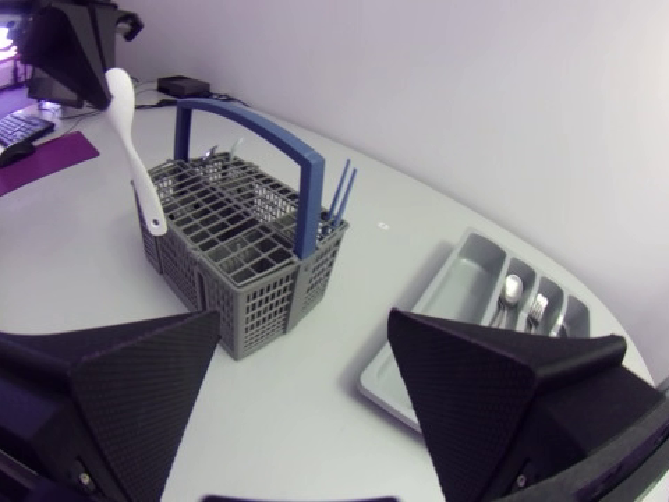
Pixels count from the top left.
Q1. For the surface at <289, 460> and the surface at <298, 41>, which is farther from the camera?
A1. surface at <298, 41>

Q2. Identify the one closer to the camera: the surface at <162, 385> or the surface at <179, 32>.
A2. surface at <162, 385>

Q3. Is it more than 2000 mm from the camera to the surface at <241, 96>? Reply YES or NO.
A3. NO

Q4. What's the range from the camera to the surface at <255, 102>? [millimeters] Leave out the unit.
A4. 969

Q5. What's the distance to the surface at <436, 138> from the camera position? [millimeters] Leave out the unit.
A5. 698

